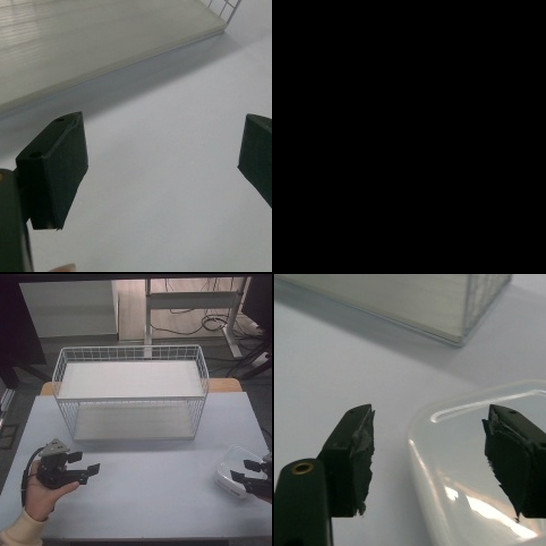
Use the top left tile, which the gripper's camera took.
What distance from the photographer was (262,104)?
0.311m

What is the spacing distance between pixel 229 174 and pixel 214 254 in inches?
3.12

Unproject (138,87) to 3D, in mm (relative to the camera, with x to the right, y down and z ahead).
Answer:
(4, -56, 287)

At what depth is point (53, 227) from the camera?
0.264 feet

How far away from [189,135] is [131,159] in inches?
2.80

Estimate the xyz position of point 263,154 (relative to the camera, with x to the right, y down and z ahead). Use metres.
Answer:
(0.049, 0.007, 0.092)

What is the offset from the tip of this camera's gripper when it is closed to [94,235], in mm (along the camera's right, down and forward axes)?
(-42, 81, 84)

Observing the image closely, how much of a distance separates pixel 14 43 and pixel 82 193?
7.24 inches

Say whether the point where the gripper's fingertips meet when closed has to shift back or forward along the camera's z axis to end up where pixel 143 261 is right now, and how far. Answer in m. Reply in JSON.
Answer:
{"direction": "forward", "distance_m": 0.080}

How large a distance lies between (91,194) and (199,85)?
19.2 centimetres

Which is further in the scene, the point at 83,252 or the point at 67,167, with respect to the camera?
the point at 83,252

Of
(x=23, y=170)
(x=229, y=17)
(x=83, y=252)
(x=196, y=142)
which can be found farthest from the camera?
(x=229, y=17)

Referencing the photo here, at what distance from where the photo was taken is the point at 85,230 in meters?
0.192

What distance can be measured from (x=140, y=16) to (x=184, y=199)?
25.8 centimetres

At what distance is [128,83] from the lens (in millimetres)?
288

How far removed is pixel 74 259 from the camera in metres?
0.180

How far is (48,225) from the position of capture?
0.080 meters

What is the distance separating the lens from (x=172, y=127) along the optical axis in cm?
26.5

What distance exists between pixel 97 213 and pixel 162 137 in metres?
0.101

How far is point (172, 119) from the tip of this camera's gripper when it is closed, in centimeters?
16.7

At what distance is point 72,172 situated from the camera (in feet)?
0.308

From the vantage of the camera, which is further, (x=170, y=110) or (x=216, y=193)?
(x=170, y=110)

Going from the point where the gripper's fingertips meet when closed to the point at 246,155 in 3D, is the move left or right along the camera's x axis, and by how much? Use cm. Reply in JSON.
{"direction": "right", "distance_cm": 3.8}

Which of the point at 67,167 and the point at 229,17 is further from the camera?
the point at 229,17

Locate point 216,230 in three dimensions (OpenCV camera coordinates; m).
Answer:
(0.070, 0.083, 0.211)

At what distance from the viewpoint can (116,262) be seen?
7.24 inches

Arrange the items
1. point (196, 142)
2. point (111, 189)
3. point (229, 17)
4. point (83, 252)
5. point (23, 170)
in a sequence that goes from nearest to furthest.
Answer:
point (23, 170), point (83, 252), point (111, 189), point (196, 142), point (229, 17)
